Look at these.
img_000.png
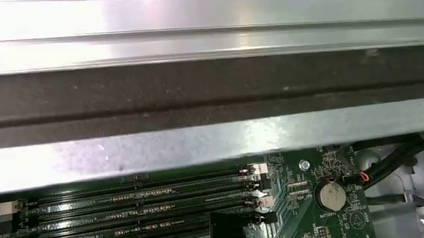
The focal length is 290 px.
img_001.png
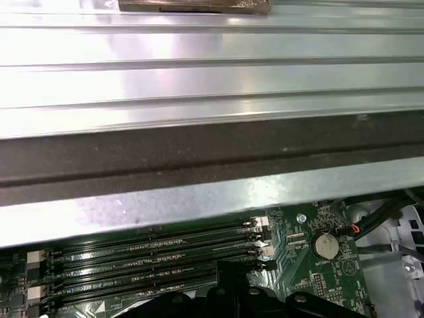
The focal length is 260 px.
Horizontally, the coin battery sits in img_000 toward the right.
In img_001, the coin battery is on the right.
